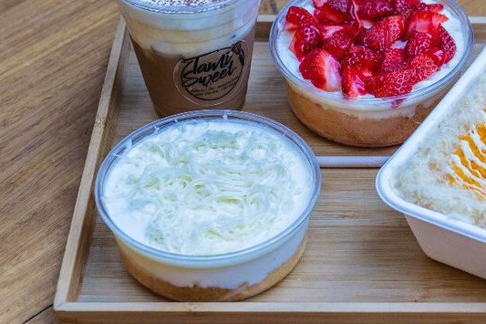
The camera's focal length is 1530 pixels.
<question>Tell me the distance from the camera to the strawberry dessert cup located at x=368, y=56. Answer in centimetres.</question>
<answer>About 88.9cm</answer>
<question>Give me the width of the round plastic tub located at x=219, y=266, please. Answer in centimetres.</question>
<answer>About 10.8cm</answer>
<question>What's the as-the-crow-flies distance from the round plastic tub located at x=219, y=266 to the strawberry dessert cup located at x=368, y=56? Answer in centimetres.</question>
<answer>About 17.4cm</answer>
